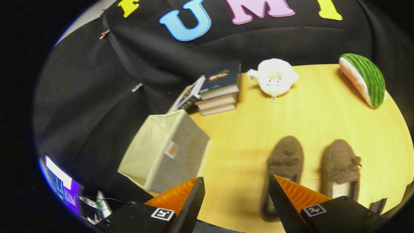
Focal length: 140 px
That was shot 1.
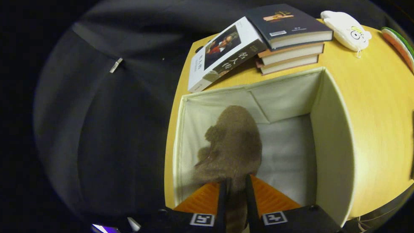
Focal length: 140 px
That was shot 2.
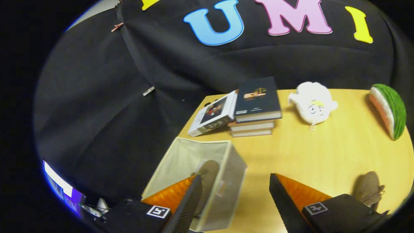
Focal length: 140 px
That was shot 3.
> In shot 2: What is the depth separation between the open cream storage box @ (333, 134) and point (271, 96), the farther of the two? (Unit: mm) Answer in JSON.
{"estimate_mm": 65}
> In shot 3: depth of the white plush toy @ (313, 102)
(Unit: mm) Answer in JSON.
{"estimate_mm": 365}
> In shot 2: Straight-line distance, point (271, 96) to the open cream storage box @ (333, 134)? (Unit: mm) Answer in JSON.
{"estimate_mm": 104}
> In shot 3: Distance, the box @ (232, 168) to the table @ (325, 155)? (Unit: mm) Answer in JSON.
{"estimate_mm": 296}
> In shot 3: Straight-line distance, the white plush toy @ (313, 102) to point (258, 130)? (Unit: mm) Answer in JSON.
{"estimate_mm": 235}
